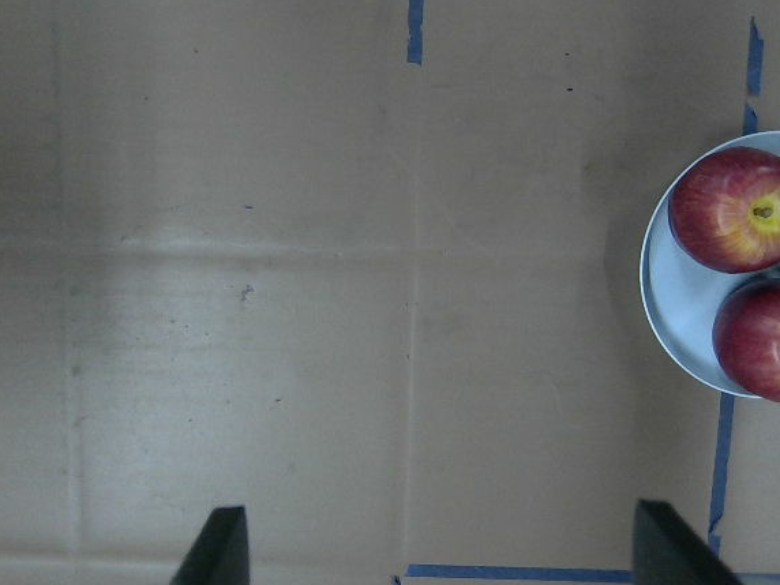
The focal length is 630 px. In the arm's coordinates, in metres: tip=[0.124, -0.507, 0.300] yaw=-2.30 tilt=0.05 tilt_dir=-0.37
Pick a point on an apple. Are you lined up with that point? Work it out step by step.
Apple: at (739, 207)
Spot straight below the gripper: (416, 351)
Gap right in the image ≈ 0.194 m
Gap up in the image ≈ 0.095 m
Image right, in the arm's axes = (cos(yaw), sin(yaw)) = (cos(-2.30), sin(-2.30)) = (-0.666, -0.746)
Image up, in the arm's axes = (-sin(yaw), cos(yaw)) = (0.746, -0.666)
Move = gap right * image right + gap up * image up = 0.194 * (-0.666, -0.746) + 0.095 * (0.746, -0.666) = (-0.058, -0.208) m
Goal = tip + move = (0.124, -0.507) + (-0.058, -0.208) = (0.066, -0.715) m
Length of the move = sqrt((-0.058)^2 + (-0.208)^2) = 0.216 m
Lined up (within 0.02 m)? 0.216 >= 0.02, so no
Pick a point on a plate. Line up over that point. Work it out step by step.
Plate: at (682, 293)
Spot straight below the gripper: (416, 351)
Gap right in the image ≈ 0.188 m
Gap up in the image ≈ 0.040 m
Image right, in the arm's axes = (cos(yaw), sin(yaw)) = (cos(-2.30), sin(-2.30)) = (-0.666, -0.746)
Image up, in the arm's axes = (-sin(yaw), cos(yaw)) = (0.746, -0.666)
Move = gap right * image right + gap up * image up = 0.188 * (-0.666, -0.746) + 0.040 * (0.746, -0.666) = (-0.095, -0.167) m
Goal = tip + move = (0.124, -0.507) + (-0.095, -0.167) = (0.029, -0.674) m
Length of the move = sqrt((-0.095)^2 + (-0.167)^2) = 0.192 m
Lined up already (within 0.02 m)? 0.192 >= 0.02, so no
